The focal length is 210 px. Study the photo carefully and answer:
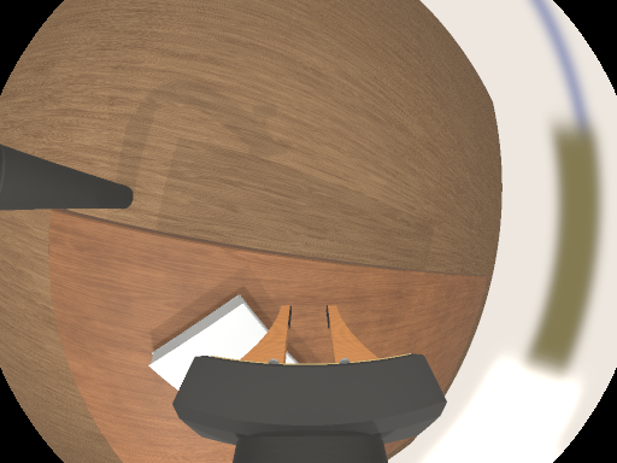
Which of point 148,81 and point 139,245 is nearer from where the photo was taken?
point 139,245

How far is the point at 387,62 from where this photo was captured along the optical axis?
1146 millimetres

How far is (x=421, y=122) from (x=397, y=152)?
49.6 cm

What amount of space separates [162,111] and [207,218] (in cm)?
50.3

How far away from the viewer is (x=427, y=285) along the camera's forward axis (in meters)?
0.417

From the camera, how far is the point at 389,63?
1158 millimetres

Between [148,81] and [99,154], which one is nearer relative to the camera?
[99,154]

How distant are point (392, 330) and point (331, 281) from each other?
0.212 metres

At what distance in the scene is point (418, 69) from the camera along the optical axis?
1.346 m

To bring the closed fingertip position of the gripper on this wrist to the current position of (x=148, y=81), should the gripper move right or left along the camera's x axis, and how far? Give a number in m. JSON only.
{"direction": "left", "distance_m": 0.682}

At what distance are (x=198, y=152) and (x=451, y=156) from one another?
2.082 m

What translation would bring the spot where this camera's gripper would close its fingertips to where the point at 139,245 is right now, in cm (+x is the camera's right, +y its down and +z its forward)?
(-17.8, -4.2, 2.1)

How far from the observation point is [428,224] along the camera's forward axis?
4.776 ft

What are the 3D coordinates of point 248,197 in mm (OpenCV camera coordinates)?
(-244, -140, 826)

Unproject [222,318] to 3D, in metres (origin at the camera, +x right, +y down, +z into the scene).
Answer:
(-0.090, 0.092, 0.194)

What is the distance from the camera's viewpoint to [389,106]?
116.7 cm

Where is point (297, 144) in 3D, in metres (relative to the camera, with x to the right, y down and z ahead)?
(-0.052, -0.398, 0.899)

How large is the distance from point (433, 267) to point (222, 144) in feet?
5.785

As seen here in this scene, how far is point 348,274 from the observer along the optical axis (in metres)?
0.299

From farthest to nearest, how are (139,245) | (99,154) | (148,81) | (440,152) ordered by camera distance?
1. (440,152)
2. (148,81)
3. (99,154)
4. (139,245)

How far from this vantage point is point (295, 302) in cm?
26.2

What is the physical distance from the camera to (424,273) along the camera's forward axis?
0.404m

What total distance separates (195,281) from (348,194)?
0.950 m

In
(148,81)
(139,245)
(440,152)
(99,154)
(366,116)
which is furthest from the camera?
(440,152)

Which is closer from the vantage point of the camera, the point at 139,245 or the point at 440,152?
the point at 139,245

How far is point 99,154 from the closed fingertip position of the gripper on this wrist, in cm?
97.7
